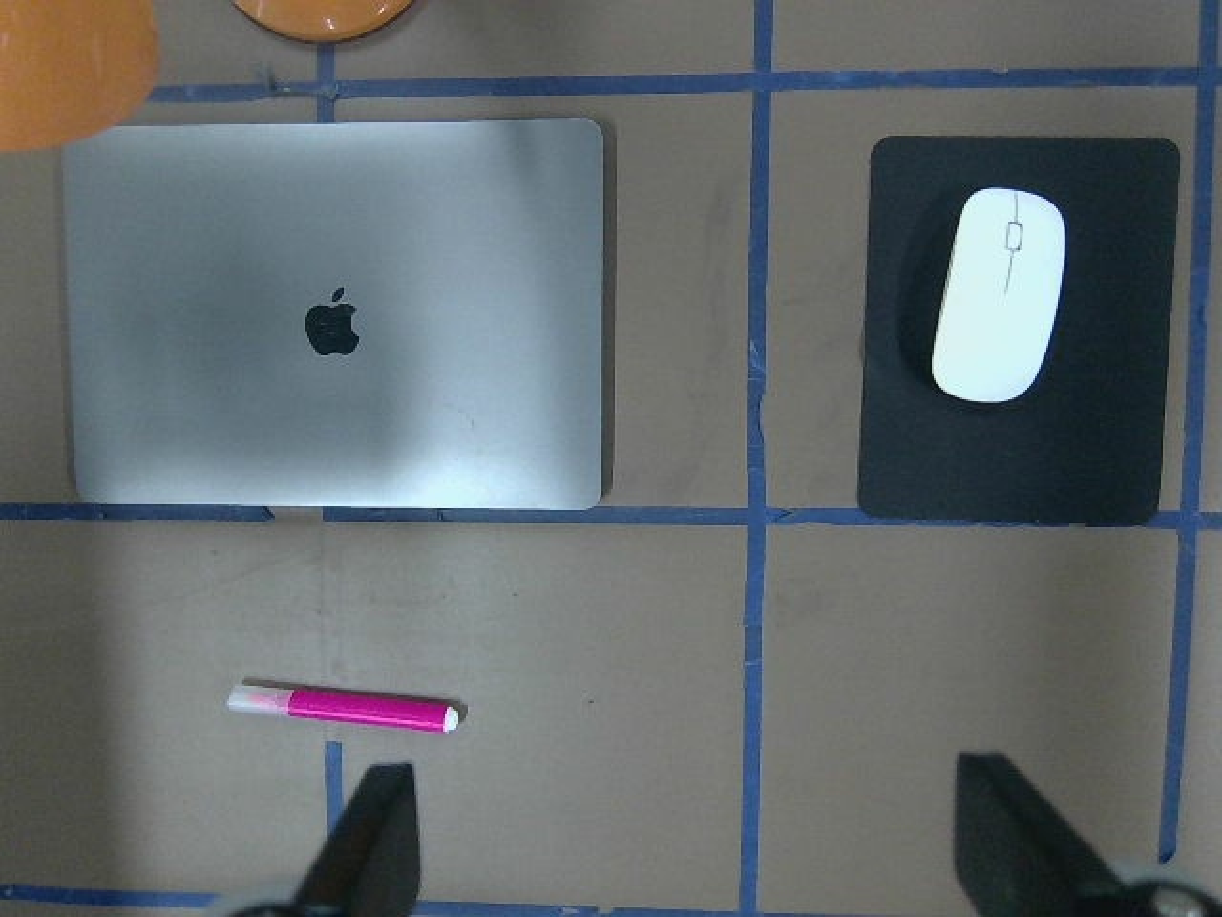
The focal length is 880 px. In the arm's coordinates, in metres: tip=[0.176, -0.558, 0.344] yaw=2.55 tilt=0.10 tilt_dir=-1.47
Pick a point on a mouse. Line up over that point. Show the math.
Mouse: at (997, 293)
Spot straight below the gripper: (678, 551)
Gap right in the image ≈ 0.168 m
Gap up in the image ≈ 0.137 m
Image right, in the arm's axes = (cos(yaw), sin(yaw)) = (cos(2.55), sin(2.55)) = (-0.830, 0.558)
Image up, in the arm's axes = (-sin(yaw), cos(yaw)) = (-0.558, -0.830)
Move = gap right × image right + gap up × image up = 0.168 × (-0.830, 0.558) + 0.137 × (-0.558, -0.830) = (-0.216, -0.020) m
New position = tip + move = (0.176, -0.558) + (-0.216, -0.020) = (-0.040, -0.578) m
Length of the move = √((-0.216)² + (-0.020)²) = 0.217 m
Lined up before moving (within 0.02 m)? 0.217 ≥ 0.02, so no
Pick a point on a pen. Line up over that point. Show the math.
Pen: at (342, 707)
Spot straight below the gripper: (678, 551)
Gap right in the image ≈ -0.195 m
Gap up in the image ≈ -0.089 m
Image right, in the arm's axes = (cos(yaw), sin(yaw)) = (cos(2.55), sin(2.55)) = (-0.830, 0.558)
Image up, in the arm's axes = (-sin(yaw), cos(yaw)) = (-0.558, -0.830)
Move = gap right × image right + gap up × image up = -0.195 × (-0.830, 0.558) + (-0.089) × (-0.558, -0.830) = (0.212, -0.035) m
New position = tip + move = (0.176, -0.558) + (0.212, -0.035) = (0.388, -0.593) m
Length of the move = √(0.212² + (-0.035)²) = 0.215 m
Lined up before moving (within 0.02 m)? 0.215 ≥ 0.02, so no
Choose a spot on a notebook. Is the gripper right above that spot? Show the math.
Notebook: at (193, 381)
Spot straight below the gripper: (678, 551)
Gap right in the image ≈ -0.273 m
Gap up in the image ≈ 0.101 m
Image right, in the arm's axes = (cos(yaw), sin(yaw)) = (cos(2.55), sin(2.55)) = (-0.830, 0.558)
Image up, in the arm's axes = (-sin(yaw), cos(yaw)) = (-0.558, -0.830)
Move = gap right × image right + gap up × image up = -0.273 × (-0.830, 0.558) + 0.101 × (-0.558, -0.830) = (0.170, -0.236) m
New position = tip + move = (0.176, -0.558) + (0.170, -0.236) = (0.346, -0.794) m
Length of the move = √(0.170² + (-0.236)²) = 0.291 m
Lined up (within 0.02 m)? 0.291 ≥ 0.02, so no
